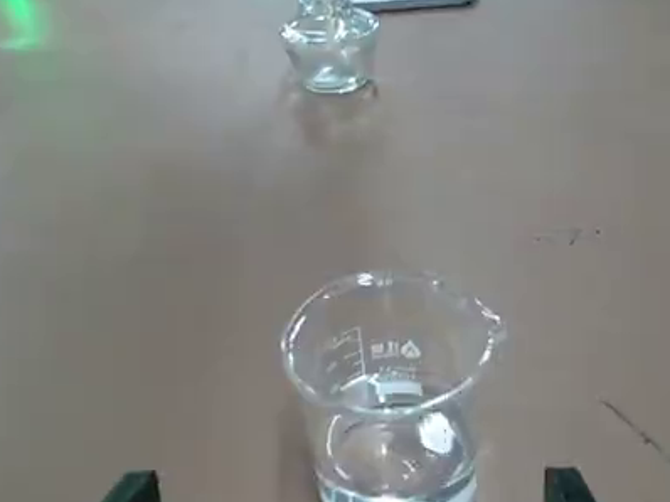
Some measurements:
- What distance is there between pixel (120, 455) and pixel (137, 93)?
(A) 0.384 m
(B) 0.600 m
(C) 0.939 m
(D) 1.467 m
- (A)
- Check whether the distance from the camera to pixel (514, 465) is below 0.1 m.
(A) Yes
(B) No
- (B)
- From the camera, how far is pixel (137, 93)?
(A) 0.561 m
(B) 1.063 m
- (A)
- What is the depth value of pixel (273, 12)?
(A) 0.396 m
(B) 0.737 m
(C) 0.212 m
- (B)
- How do pixel (120, 455) and pixel (44, 280) compare, which is closer to the camera?
(A) pixel (44, 280)
(B) pixel (120, 455)
- (B)
- At what distance from the camera does pixel (276, 460) appear?
(A) 0.500 m
(B) 0.239 m
- (B)
- Work out how far pixel (359, 236) is from the camera's viewpoint.
(A) 0.650 m
(B) 0.351 m
- (B)
